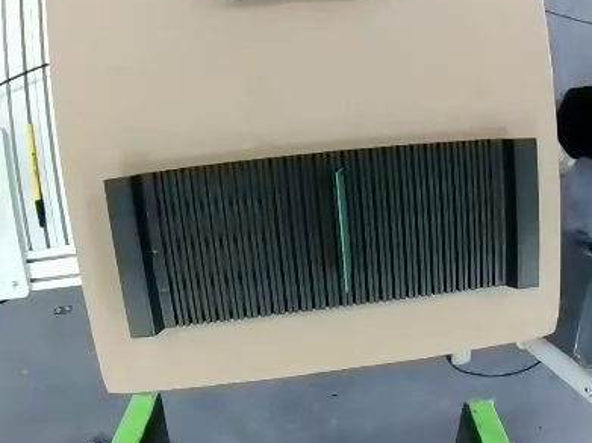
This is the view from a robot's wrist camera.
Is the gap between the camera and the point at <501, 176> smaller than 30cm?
No
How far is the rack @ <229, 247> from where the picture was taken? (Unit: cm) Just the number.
59.5
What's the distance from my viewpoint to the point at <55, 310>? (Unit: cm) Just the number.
153.3
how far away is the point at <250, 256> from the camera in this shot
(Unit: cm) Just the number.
59.9
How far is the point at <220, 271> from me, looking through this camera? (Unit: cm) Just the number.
59.8
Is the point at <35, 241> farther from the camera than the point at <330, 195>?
Yes
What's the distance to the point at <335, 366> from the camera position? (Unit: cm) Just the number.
64.9
